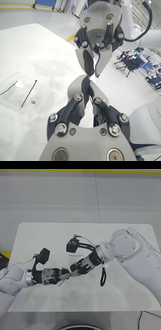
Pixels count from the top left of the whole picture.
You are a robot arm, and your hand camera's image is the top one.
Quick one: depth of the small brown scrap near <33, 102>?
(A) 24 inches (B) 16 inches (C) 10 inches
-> C
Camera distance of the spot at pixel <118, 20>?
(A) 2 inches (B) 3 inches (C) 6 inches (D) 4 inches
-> D
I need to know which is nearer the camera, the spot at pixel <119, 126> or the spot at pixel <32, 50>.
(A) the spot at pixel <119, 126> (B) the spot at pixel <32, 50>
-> A
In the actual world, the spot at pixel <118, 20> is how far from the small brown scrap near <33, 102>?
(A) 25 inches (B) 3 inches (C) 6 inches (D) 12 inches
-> D
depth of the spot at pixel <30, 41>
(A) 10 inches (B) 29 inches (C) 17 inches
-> C
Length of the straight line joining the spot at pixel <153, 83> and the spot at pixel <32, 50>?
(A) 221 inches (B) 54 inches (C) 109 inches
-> A
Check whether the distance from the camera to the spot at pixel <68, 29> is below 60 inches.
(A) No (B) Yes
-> A
